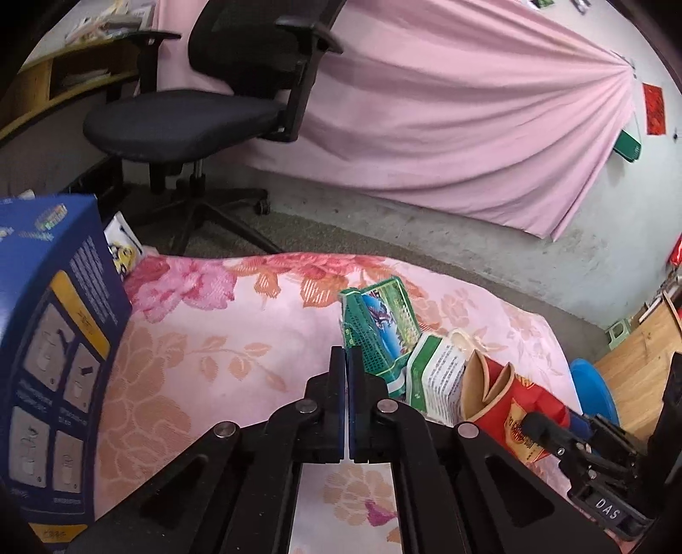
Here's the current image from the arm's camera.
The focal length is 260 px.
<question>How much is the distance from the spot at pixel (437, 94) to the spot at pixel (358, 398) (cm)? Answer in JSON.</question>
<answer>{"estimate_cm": 90.0}</answer>
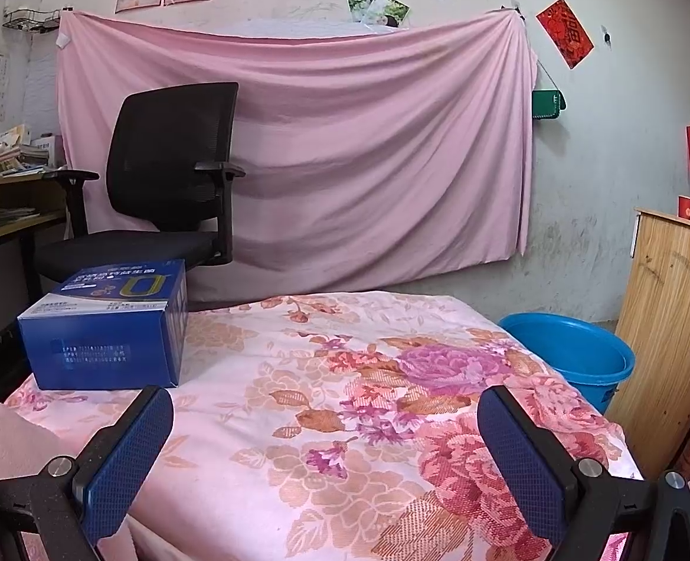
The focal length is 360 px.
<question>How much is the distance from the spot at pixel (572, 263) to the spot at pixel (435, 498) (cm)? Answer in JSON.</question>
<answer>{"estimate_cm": 189.6}</answer>
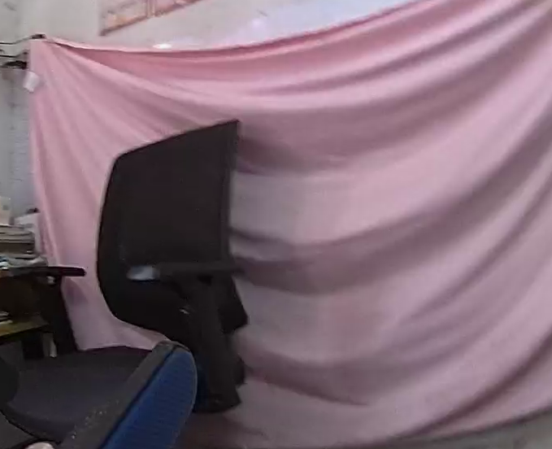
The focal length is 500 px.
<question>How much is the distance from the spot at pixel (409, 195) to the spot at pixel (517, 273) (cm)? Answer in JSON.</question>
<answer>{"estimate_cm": 28.3}</answer>
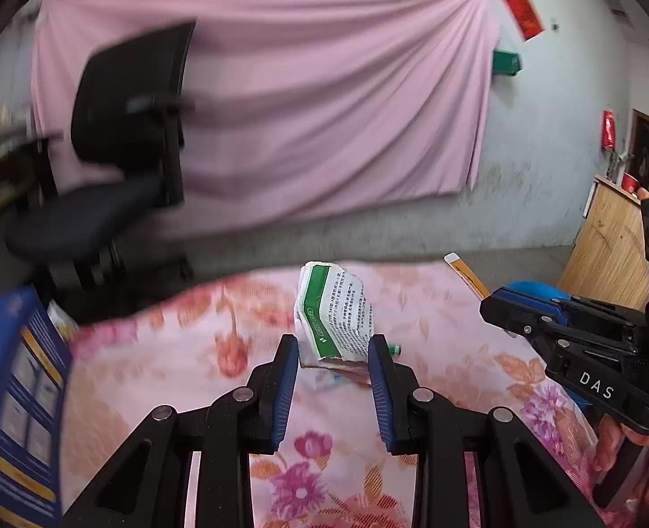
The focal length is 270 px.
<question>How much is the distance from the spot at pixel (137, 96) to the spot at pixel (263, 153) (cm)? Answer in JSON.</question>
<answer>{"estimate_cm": 47.6}</answer>
